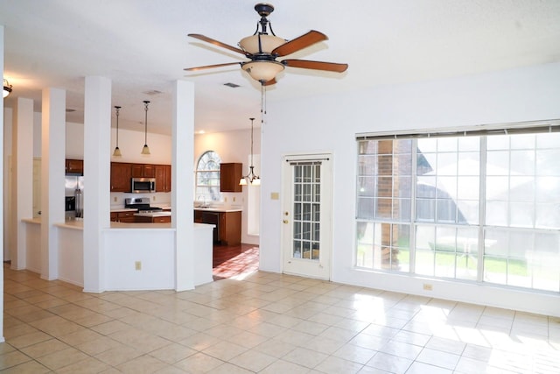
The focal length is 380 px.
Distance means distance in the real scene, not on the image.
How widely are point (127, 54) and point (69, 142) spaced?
17.0 ft

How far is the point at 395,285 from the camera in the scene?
520 cm

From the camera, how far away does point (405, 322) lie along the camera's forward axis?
4.04m

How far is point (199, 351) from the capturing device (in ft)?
10.8

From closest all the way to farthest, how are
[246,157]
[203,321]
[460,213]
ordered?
[203,321]
[460,213]
[246,157]

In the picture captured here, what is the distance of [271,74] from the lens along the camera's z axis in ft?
9.31

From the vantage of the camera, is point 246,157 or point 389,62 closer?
point 389,62

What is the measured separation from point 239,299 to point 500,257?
10.8 feet

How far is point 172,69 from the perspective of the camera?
181 inches

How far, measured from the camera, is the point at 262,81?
297cm

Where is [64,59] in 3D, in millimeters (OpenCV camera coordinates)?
(-2444, -1448, 4250)

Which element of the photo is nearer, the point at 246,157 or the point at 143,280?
the point at 143,280

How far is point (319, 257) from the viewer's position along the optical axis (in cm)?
586

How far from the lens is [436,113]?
4.91 m

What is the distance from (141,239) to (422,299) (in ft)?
12.6

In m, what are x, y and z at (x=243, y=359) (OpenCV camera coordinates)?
(-0.30, 1.45, 3.14)

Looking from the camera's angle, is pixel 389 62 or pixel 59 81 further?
pixel 59 81

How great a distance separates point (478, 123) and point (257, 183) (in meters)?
4.80

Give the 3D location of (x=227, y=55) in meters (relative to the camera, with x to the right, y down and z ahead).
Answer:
(-0.55, -1.38, 3.95)

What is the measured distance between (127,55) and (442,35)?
325cm

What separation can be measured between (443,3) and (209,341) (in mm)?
3498

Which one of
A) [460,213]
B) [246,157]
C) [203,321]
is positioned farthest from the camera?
[246,157]

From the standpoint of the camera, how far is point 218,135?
9742 millimetres
